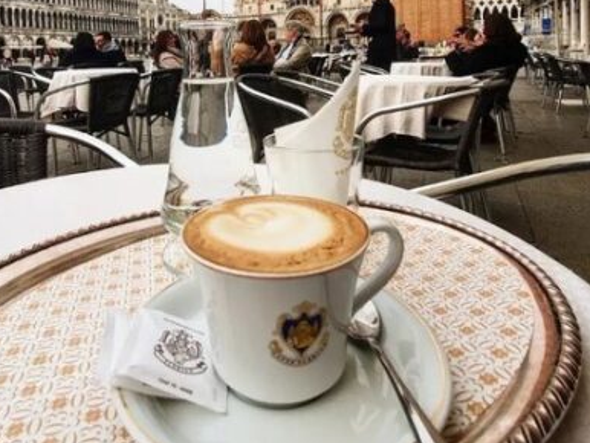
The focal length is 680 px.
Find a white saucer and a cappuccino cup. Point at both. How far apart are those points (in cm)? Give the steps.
White saucer: pixel (303, 433), depth: about 28.2 cm
Cappuccino cup: pixel (283, 291), depth: about 28.6 cm
Offset in the image plane: about 5.9 cm
Depth offset = 28.6 - 28.2 = 0.4 cm
Distance = sqrt(offset in the image plane^2 + depth offset^2) = sqrt(5.9^2 + 0.4^2) = 5.9 cm
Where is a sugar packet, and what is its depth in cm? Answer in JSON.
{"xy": [161, 358], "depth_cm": 31.6}
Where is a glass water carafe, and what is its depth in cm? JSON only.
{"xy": [205, 127], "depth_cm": 51.2}
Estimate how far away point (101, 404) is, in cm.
31.4
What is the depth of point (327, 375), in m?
0.30
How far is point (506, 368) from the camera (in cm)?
32.7
